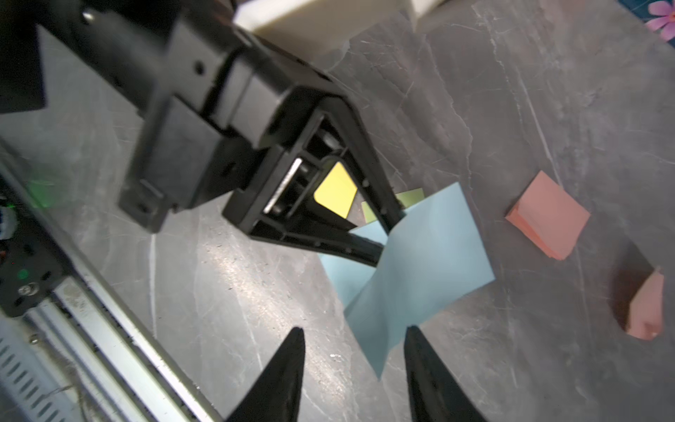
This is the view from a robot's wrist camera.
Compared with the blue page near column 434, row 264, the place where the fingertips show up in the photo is lower.
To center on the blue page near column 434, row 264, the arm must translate right.
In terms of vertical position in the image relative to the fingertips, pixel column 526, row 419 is further down.
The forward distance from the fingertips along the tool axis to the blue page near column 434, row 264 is 3.1 centimeters.
